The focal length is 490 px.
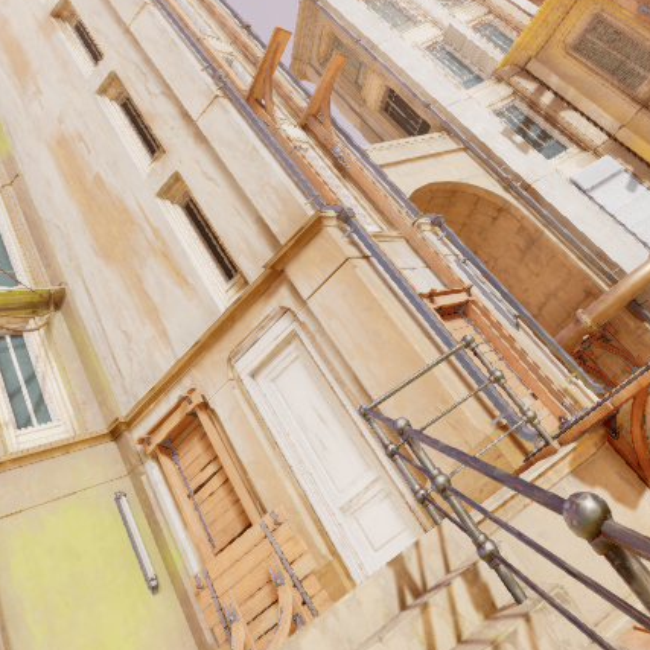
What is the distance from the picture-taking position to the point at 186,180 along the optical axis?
9.89m

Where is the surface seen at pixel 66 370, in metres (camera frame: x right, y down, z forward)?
(-5.15, 0.87, 10.34)

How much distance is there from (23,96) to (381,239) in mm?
11329

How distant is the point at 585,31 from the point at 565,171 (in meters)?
4.85

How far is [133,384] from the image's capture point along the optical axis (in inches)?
391

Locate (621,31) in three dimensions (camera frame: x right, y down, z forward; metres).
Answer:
(8.91, -8.82, 13.37)

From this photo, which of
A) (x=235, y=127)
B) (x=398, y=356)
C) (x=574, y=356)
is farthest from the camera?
(x=574, y=356)

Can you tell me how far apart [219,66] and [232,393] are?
7346 mm

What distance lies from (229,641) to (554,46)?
57.8 feet

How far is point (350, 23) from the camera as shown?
669 inches

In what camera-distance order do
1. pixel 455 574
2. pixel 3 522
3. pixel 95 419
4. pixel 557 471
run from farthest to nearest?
pixel 95 419, pixel 3 522, pixel 557 471, pixel 455 574

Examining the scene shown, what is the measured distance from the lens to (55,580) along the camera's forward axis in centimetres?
778

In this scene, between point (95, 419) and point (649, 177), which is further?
point (649, 177)

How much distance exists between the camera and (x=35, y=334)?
10.7 meters

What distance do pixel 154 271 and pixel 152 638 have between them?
6.22 metres

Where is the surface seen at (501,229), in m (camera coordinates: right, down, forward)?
(5.25, -2.86, 13.87)

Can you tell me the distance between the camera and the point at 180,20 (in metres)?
11.5

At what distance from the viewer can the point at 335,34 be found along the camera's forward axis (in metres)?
18.2

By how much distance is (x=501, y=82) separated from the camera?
15.3m

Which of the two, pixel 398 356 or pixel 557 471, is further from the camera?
pixel 398 356

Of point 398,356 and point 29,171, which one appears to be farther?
point 29,171

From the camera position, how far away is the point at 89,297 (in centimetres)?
1100

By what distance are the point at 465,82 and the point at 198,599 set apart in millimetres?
16258
